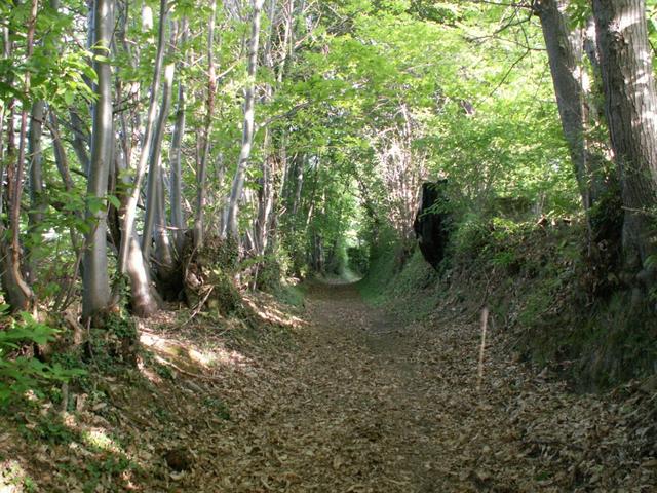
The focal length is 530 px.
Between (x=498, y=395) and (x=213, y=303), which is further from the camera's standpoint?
(x=213, y=303)

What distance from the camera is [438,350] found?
10.1m

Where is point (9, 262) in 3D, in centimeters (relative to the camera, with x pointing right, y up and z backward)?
(-281, -14, -467)

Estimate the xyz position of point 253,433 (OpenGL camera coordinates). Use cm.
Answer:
(-88, -218, -617)

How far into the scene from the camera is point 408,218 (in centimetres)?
2155

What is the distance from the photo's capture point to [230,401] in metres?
6.99

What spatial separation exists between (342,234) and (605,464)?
38728mm

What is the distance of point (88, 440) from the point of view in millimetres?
4473

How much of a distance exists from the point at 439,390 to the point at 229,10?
1001cm

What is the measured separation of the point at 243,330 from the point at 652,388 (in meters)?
7.16

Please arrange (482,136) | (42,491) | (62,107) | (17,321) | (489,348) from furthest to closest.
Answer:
(482,136) → (489,348) → (62,107) → (17,321) → (42,491)

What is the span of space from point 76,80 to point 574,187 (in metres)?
7.10

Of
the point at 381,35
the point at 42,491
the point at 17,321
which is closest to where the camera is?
the point at 42,491

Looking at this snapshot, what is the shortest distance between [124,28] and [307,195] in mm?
20833

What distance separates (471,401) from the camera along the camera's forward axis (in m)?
7.09

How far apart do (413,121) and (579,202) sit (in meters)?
11.9

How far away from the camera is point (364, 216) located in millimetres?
36844

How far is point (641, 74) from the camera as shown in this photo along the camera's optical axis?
5.68 m

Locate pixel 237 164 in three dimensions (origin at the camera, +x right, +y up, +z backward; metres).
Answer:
(-2.04, 1.84, -11.91)

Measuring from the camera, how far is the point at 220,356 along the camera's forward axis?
27.8 feet

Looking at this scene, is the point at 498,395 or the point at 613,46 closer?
the point at 613,46

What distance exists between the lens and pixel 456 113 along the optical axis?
46.0 ft

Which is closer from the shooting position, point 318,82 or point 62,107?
point 62,107
